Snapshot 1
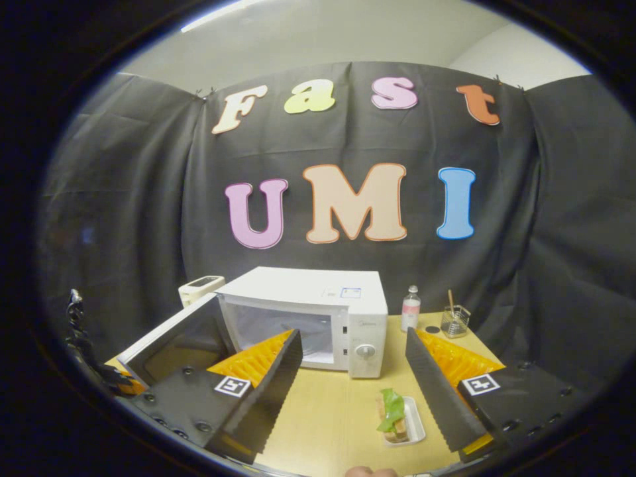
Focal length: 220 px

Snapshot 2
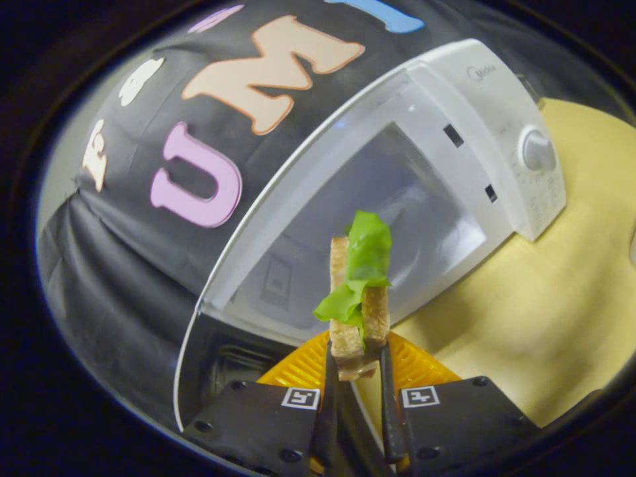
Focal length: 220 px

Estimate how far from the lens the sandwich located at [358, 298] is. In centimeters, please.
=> 11.6
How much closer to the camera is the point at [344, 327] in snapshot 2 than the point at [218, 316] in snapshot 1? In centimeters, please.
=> 36.3
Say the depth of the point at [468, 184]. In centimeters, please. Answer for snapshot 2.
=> 15.3
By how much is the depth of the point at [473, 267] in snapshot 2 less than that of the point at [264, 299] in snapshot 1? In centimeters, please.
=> 25.0
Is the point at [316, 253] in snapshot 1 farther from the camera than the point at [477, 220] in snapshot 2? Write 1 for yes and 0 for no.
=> 1
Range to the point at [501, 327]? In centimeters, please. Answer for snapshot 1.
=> 69.2
